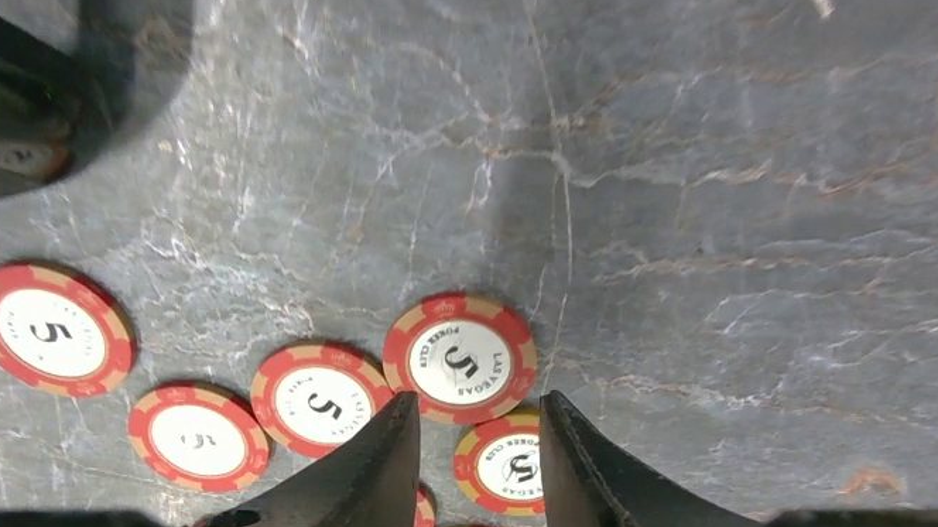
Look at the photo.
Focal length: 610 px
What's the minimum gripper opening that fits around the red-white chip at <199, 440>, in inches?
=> approx. 1.6 inches
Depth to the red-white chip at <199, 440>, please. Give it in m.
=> approx. 0.174 meters
